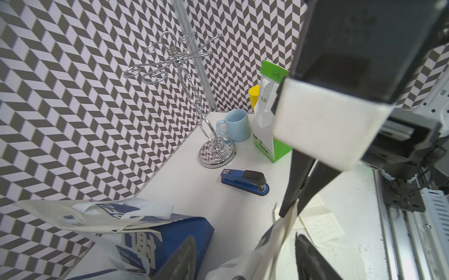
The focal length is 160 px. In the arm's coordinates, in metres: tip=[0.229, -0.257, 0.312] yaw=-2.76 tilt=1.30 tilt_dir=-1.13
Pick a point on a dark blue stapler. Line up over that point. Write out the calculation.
Dark blue stapler: pixel (245, 180)
Where the gripper would land: below the picture
Offset right in the picture: about -0.036 m
Offset up in the picture: about 0.242 m
Picture right, in the arm's axes = (cos(yaw), sin(yaw)) = (cos(-2.76), sin(-2.76)) = (-0.928, -0.372)
Picture up, in the arm's axes = (-sin(yaw), cos(yaw)) = (0.372, -0.928)
Move = offset right * picture right + offset up * picture up = -0.036 * (-0.928, -0.372) + 0.242 * (0.372, -0.928) = (0.123, -0.211) m
Goal = tip + move = (0.229, -0.257) + (0.123, -0.211) = (0.352, -0.468) m
Distance to move = sqrt(0.123^2 + (-0.211)^2) = 0.244 m
Lined up before moving (within 0.02 m)? 0.244 >= 0.02, so no
